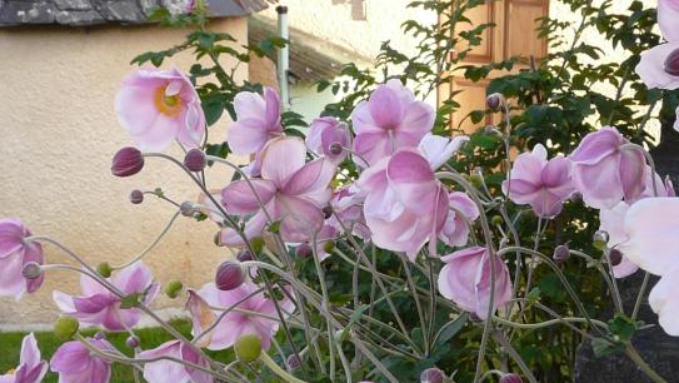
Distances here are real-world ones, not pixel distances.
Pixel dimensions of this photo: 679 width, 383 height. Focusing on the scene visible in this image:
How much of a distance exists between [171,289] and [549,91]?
5.34 ft

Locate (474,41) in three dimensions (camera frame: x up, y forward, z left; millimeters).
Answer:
(364, 3139, -330)

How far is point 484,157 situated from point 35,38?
386cm

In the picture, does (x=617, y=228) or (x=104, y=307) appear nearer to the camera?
(x=617, y=228)

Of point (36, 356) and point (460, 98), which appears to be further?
point (460, 98)

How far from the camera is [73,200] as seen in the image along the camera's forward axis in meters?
6.34

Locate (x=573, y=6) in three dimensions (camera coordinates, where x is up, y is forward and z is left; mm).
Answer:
(437, 3030, -554)

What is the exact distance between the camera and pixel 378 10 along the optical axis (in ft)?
28.4

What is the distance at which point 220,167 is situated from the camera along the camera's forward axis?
5.72m

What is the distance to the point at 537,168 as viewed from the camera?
138 centimetres

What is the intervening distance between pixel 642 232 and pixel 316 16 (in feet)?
26.9

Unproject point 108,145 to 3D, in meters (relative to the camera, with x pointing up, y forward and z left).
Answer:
(0.21, 6.31, 1.10)

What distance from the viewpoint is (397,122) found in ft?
4.57

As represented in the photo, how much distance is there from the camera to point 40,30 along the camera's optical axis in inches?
245

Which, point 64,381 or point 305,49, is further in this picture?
point 305,49

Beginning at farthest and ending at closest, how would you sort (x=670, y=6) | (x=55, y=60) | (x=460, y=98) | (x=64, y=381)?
(x=460, y=98) → (x=55, y=60) → (x=64, y=381) → (x=670, y=6)

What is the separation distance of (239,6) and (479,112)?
4015 mm

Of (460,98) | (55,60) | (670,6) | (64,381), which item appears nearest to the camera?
(670,6)

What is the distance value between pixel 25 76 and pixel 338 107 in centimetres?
379

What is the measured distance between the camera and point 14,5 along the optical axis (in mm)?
6130

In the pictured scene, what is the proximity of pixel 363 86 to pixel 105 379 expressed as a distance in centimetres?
185

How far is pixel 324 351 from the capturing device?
5.95 ft

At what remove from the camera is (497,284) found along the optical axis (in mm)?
1251
